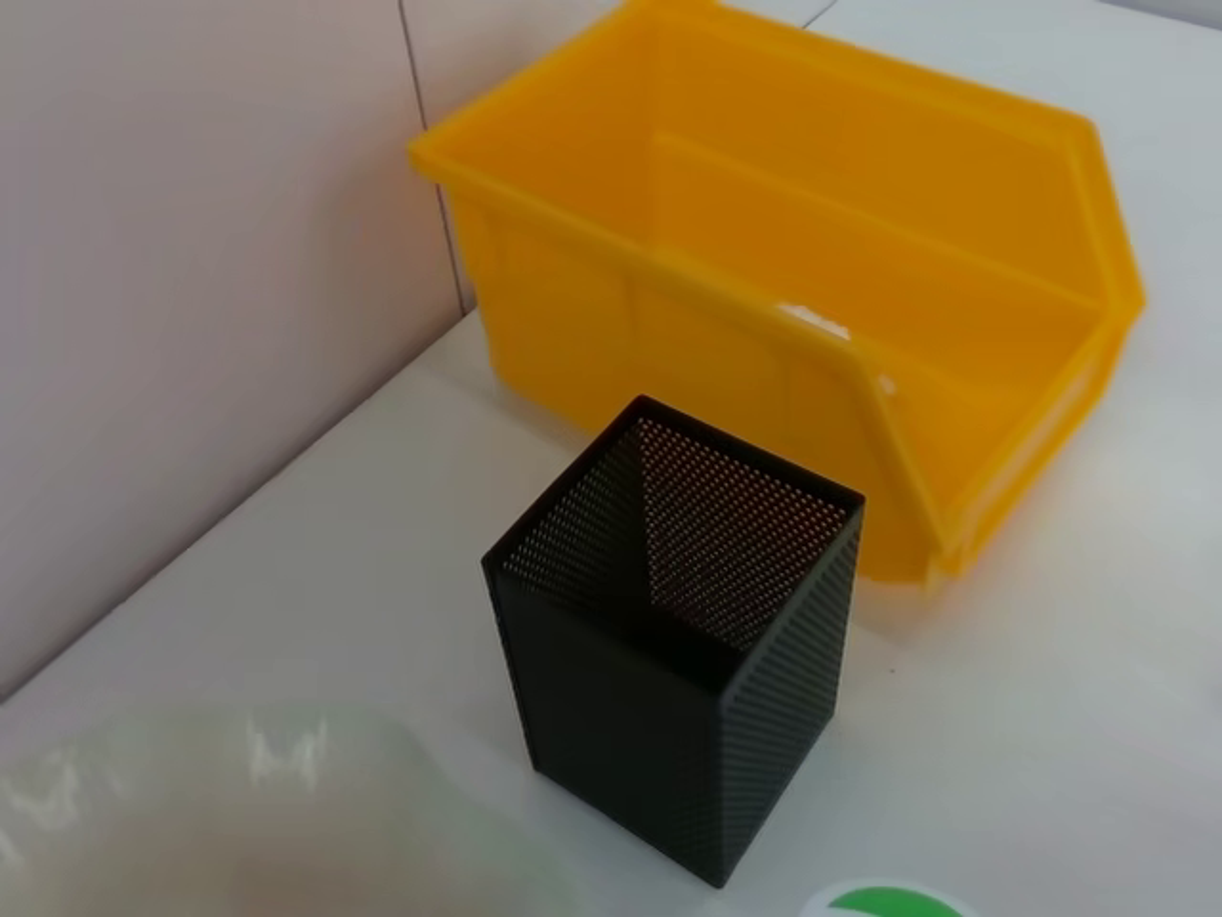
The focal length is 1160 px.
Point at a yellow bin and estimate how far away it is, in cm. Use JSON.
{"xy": [821, 251], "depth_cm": 47.3}
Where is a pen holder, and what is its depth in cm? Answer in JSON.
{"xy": [678, 619], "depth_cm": 39.5}
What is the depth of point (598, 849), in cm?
35.3
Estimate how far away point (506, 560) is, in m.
0.302
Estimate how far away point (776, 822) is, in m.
0.355
